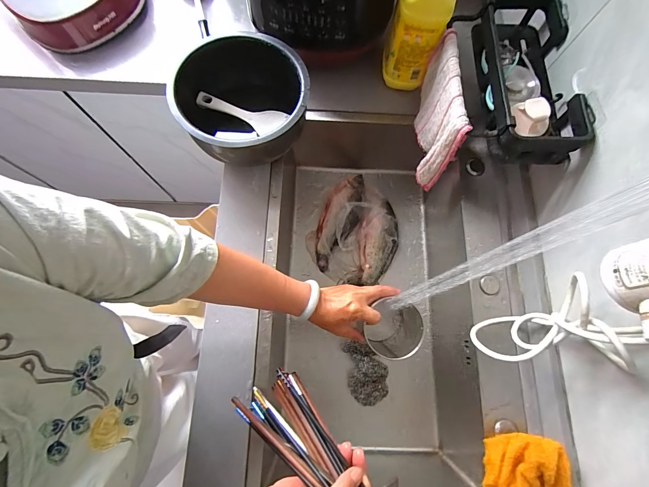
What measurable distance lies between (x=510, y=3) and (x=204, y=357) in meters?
0.795

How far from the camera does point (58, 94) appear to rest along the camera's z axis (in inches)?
31.16

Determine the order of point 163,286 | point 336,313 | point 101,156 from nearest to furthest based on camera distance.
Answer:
1. point 163,286
2. point 336,313
3. point 101,156

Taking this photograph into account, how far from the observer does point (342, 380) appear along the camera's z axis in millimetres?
709

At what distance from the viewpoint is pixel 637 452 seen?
0.381m

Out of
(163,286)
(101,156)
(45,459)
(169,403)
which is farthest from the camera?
(101,156)

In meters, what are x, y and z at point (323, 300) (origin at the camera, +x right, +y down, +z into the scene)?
(-0.002, 0.090, 0.500)

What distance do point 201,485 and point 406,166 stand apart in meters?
0.772

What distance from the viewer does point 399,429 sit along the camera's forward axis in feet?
2.247

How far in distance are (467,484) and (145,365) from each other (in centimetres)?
55.9

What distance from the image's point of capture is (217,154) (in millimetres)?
561

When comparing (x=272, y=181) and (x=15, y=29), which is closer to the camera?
(x=272, y=181)

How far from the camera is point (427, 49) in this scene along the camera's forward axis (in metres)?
0.576

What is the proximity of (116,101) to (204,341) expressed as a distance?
0.677m

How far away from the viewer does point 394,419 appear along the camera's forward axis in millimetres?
693

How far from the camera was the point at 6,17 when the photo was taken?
1.262 meters

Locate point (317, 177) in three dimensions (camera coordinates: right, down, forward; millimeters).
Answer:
(-18, -173, 832)

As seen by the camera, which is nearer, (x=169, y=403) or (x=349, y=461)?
(x=349, y=461)

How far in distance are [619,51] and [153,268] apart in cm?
66.3

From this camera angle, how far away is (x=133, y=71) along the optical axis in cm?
79.9

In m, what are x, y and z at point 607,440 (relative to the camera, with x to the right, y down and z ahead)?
(0.375, 0.261, 0.419)

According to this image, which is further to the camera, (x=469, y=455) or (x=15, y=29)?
(x=15, y=29)

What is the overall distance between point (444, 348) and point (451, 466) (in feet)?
0.715
